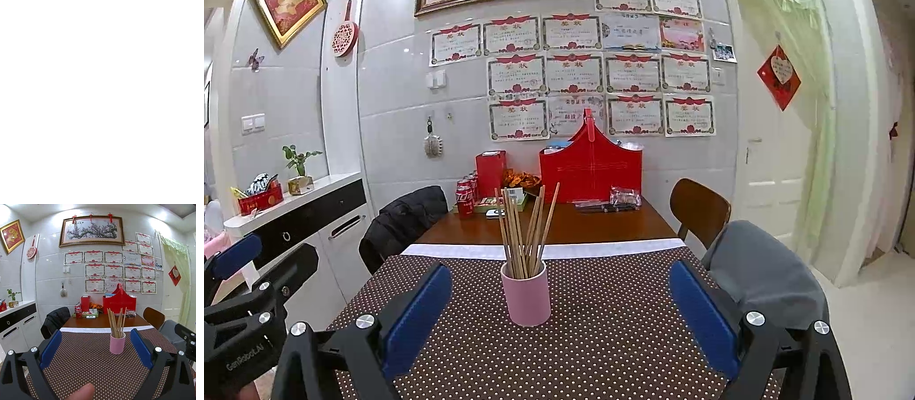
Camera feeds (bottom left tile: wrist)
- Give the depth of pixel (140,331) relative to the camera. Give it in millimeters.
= 662
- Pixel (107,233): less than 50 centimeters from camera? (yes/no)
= no
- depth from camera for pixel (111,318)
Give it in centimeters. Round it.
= 50
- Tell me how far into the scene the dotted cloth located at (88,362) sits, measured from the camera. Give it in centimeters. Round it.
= 38
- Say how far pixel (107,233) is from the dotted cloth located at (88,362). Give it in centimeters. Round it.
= 147
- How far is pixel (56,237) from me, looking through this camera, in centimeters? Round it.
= 108
